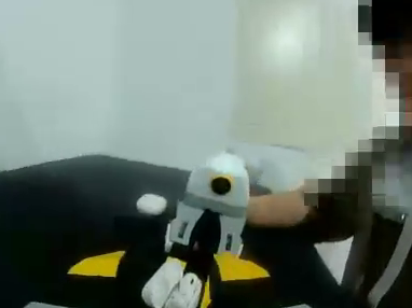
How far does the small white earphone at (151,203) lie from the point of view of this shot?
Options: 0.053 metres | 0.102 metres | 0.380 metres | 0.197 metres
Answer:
0.380 metres
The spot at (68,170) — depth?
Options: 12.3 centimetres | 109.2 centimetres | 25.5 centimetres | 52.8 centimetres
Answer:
52.8 centimetres
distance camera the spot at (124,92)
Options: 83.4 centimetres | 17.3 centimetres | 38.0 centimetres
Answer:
83.4 centimetres
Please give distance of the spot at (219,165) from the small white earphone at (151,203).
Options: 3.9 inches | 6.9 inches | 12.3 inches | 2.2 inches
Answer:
6.9 inches
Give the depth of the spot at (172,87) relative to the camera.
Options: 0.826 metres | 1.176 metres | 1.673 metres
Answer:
0.826 metres
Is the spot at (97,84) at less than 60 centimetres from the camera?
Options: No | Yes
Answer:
No
